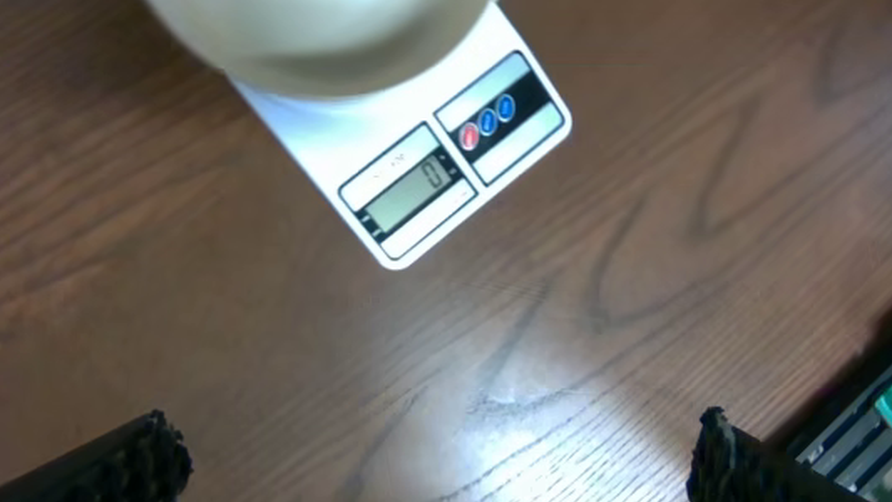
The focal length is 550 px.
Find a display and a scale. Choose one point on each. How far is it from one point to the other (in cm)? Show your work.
Display: at (425, 179), depth ~ 32.7 cm
Scale: at (410, 151), depth ~ 32.2 cm
Difference in the image plane ~ 1.8 cm
Depth difference = 32.7 - 32.2 = 0.5 cm
Total distance = sqrt(difference in the image plane**2 + depth difference**2) = sqrt(1.8**2 + 0.5**2) = 1.9 cm
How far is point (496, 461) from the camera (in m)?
0.355
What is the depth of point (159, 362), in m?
0.321
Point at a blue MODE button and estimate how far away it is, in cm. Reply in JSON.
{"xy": [507, 104], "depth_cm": 33.3}
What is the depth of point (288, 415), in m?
0.334
